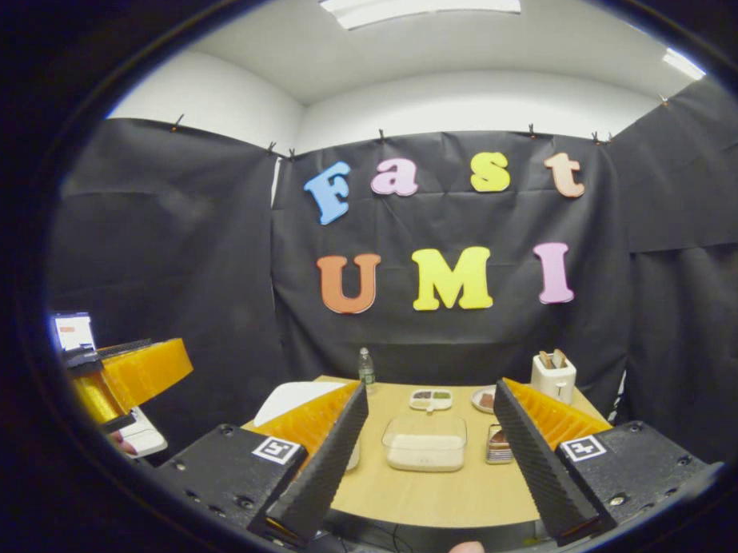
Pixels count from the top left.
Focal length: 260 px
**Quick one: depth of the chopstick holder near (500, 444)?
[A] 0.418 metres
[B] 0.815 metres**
A

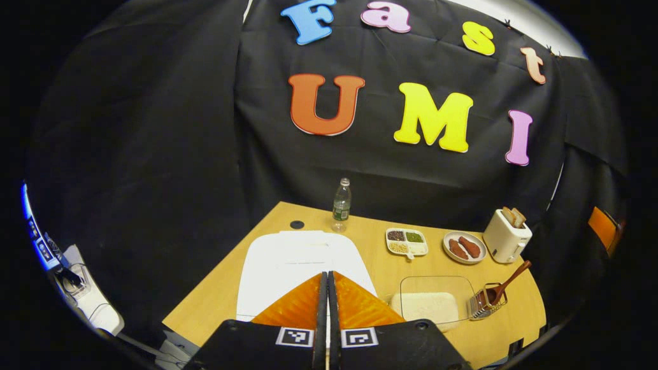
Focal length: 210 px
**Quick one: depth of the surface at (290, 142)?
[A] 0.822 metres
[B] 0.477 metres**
A

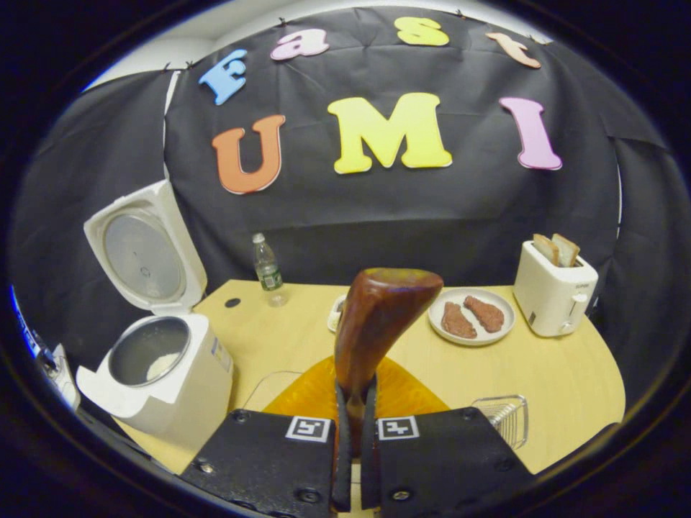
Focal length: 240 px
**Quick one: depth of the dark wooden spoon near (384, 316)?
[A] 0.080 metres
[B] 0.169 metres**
A

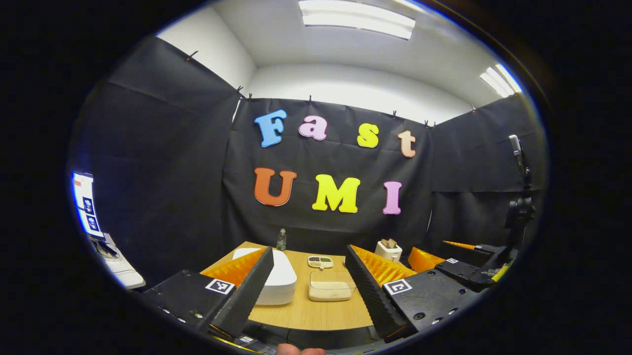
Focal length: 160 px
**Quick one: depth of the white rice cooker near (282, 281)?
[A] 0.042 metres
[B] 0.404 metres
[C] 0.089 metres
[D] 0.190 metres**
B

